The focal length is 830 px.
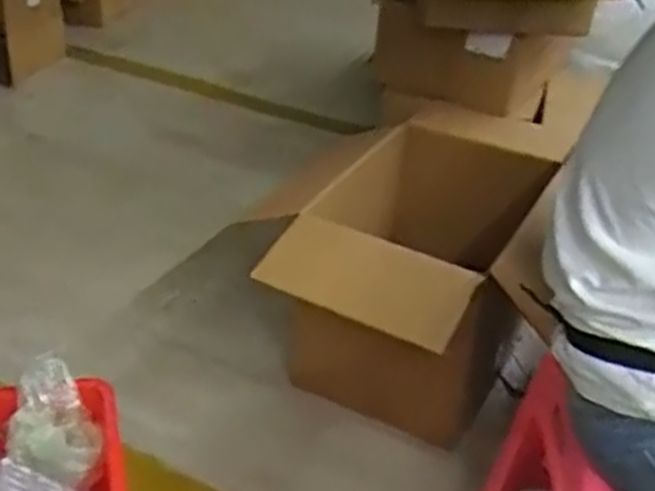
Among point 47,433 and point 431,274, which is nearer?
point 47,433

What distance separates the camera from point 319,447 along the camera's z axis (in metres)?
1.582

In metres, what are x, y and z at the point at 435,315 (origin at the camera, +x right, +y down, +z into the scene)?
(0.167, 0.108, 1.300)

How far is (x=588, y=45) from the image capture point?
2032 millimetres

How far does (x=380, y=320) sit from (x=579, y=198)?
54.3 centimetres

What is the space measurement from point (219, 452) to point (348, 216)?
1.711 ft

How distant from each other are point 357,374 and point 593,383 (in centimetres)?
75.4

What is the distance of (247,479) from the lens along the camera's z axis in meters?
1.582

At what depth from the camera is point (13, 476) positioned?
1065 mm

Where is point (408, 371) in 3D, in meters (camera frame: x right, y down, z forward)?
(0.153, 0.238, 1.586)

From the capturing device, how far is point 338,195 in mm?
1617

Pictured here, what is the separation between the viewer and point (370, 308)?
4.423ft

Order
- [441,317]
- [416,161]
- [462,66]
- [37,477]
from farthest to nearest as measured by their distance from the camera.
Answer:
[462,66]
[416,161]
[441,317]
[37,477]

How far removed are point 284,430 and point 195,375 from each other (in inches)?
9.67

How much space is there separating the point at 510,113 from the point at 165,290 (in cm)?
93.7

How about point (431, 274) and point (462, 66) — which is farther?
point (462, 66)

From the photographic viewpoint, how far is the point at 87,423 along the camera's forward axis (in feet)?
3.771

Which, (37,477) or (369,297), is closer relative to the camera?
(37,477)

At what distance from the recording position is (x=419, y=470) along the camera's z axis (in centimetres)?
155.0

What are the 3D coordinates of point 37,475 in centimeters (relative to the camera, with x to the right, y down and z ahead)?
(-38.1, 30.2, 108.1)

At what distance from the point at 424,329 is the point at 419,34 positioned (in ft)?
2.980

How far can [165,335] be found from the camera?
1.829m

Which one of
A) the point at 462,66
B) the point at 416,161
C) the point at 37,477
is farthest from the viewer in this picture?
the point at 462,66
